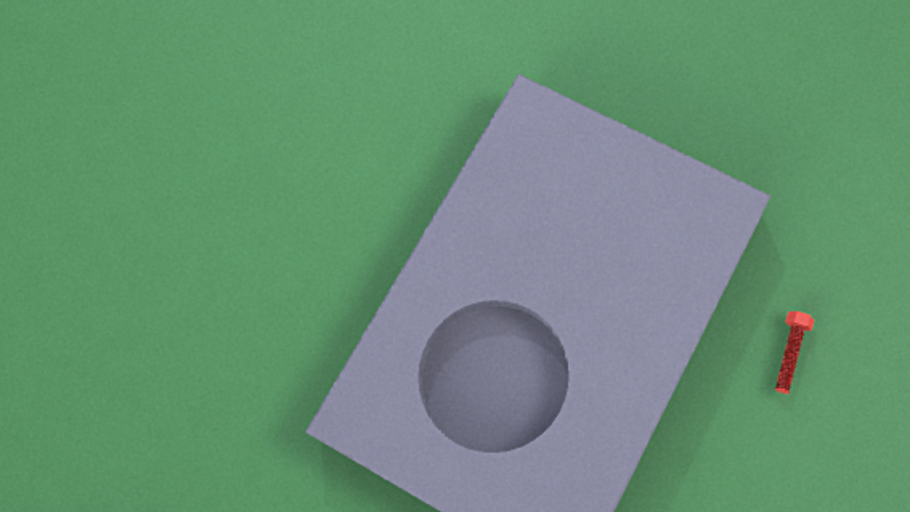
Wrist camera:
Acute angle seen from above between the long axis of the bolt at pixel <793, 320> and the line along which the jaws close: 73 degrees
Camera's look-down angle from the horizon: 74 degrees
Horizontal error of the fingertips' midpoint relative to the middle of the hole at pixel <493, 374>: 32mm
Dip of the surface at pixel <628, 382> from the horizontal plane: 0 degrees
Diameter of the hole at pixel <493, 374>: 29mm
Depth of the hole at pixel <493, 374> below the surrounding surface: 6mm
